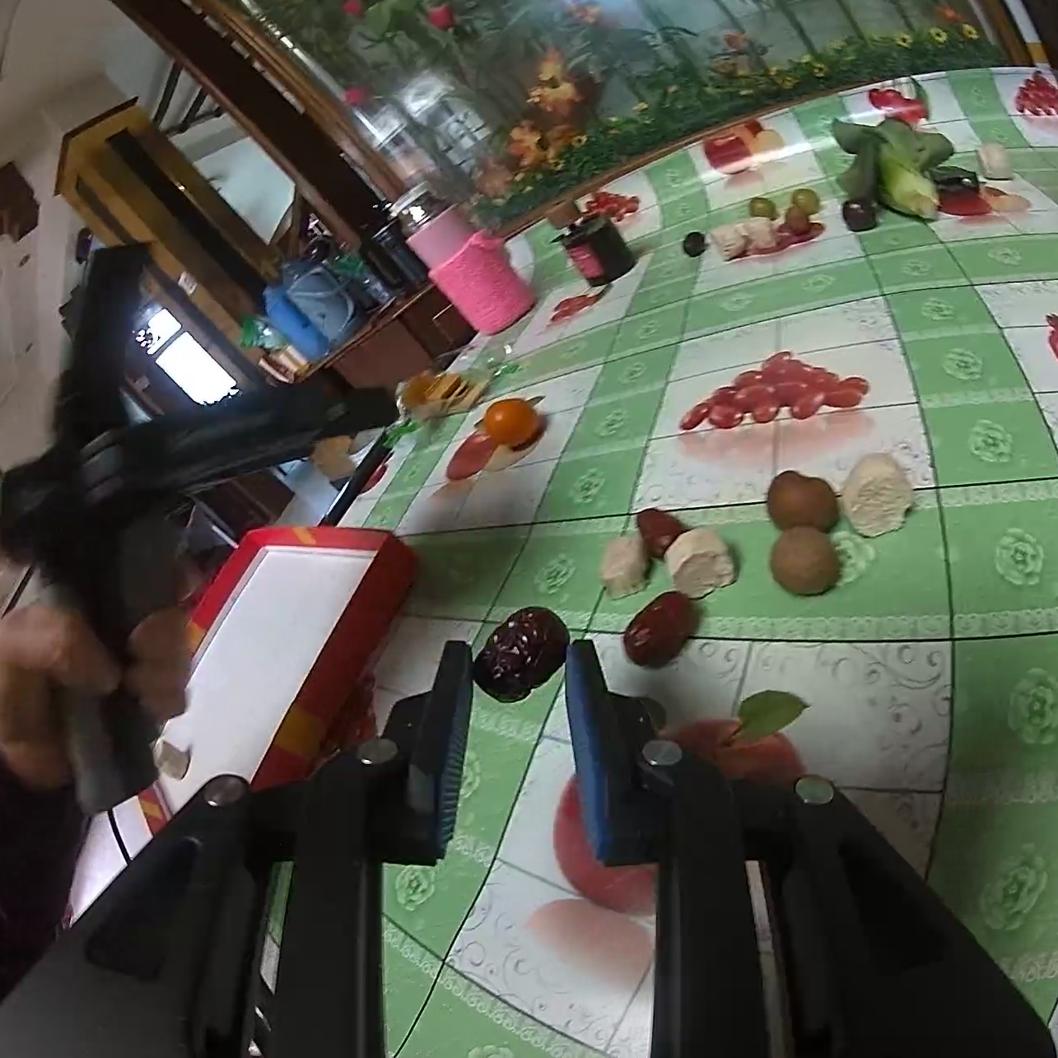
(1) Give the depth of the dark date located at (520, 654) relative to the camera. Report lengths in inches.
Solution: 5 in
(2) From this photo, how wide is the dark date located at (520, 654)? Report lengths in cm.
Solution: 2 cm
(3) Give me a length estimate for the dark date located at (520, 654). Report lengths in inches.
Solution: 1 in
